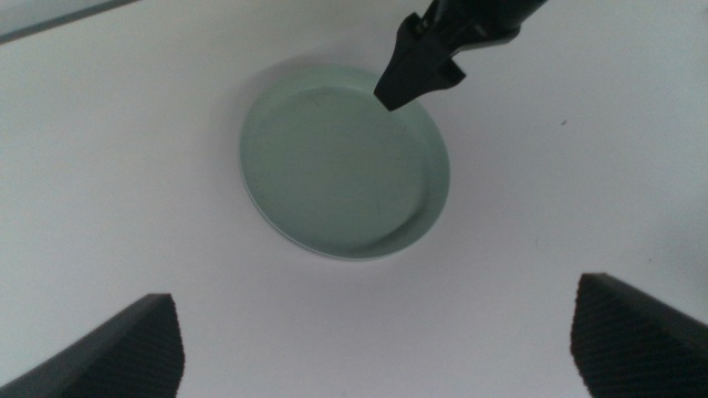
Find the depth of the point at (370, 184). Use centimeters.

44.8 centimeters

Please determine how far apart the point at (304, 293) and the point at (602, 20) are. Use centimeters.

48.8 centimeters

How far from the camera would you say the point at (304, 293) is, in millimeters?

400 millimeters

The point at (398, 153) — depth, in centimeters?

46.6 centimeters

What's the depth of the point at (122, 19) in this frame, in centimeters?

45.4 centimeters

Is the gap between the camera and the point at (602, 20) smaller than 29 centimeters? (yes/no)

no

